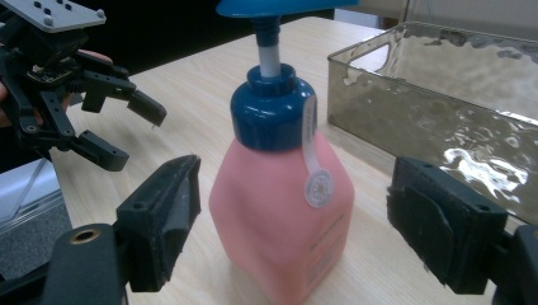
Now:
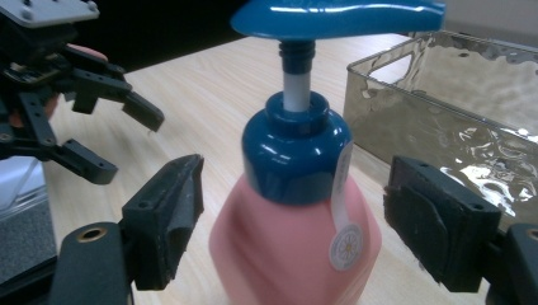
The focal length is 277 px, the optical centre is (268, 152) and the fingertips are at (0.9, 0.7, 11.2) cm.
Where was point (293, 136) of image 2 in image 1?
[270, 96]
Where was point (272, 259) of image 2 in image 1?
[259, 200]
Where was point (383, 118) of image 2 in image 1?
[365, 103]
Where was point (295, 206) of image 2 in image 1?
[274, 153]
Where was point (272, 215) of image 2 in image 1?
[257, 162]
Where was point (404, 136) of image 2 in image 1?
[385, 119]
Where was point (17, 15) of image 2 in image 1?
[40, 22]
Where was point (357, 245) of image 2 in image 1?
[328, 188]
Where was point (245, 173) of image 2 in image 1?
[235, 133]
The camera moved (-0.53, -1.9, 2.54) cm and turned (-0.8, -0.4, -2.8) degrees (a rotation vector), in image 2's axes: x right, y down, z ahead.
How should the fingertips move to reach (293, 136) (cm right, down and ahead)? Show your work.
Match in image 1: (270, 96)
Lens distortion: small
Without the rotation = (270, 96) rotated by (0.8, 0.4, 2.8) degrees = (275, 92)
Parallax in y = 92 - 136 = -44 px
Pixels from centre = 92 - 152 = -60 px
Depth = (focal length * move down - pixels from centre * move ahead) / parallax = (277 * (-1.9) - (-60) * 2.54) / (-44) = (-526.3 - (-152.4)) / (-44) = -373.9 / (-44) = 8.5 cm
Right of the camera = (x - centre x) * depth / focal length = (293 - 268) * 8.5 / 277 = 0.8 cm
Down from the camera = (y - centre y) * depth / focal length = (136 - 152) * 8.5 / 277 = -0.5 cm
From the fingertips = (right, down, depth) - fingertips = (0.8, -0.5, 8.5) - (0.9, 0.7, 11.2) = (-0.1, -1.2, -2.7) cm
Between the fingers? no
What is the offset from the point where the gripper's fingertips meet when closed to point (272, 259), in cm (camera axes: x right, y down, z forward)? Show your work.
Match in image 1: (259, 200)
Lens distortion: small
Without the rotation = (259, 200) rotated by (0.8, 0.4, 2.8) degrees = (259, 196)
Parallax in y = 196 - 259 = -63 px
Pixels from centre = 196 - 152 = 44 px
Depth = (focal length * move down - pixels from centre * move ahead) / parallax = (277 * (-1.9) - 44 * 2.54) / (-63) = (-526.3 - 111.76) / (-63) = -638.06 / (-63) = 10.1 cm
Right of the camera = (x - centre x) * depth / focal length = (272 - 268) * 10.1 / 277 = 0.1 cm
Down from the camera = (y - centre y) * depth / focal length = (259 - 152) * 10.1 / 277 = 3.9 cm
From the fingertips = (right, down, depth) - fingertips = (0.1, 3.9, 10.1) - (0.9, 0.7, 11.2) = (-0.8, 3.2, -1.1) cm
Between the fingers? no
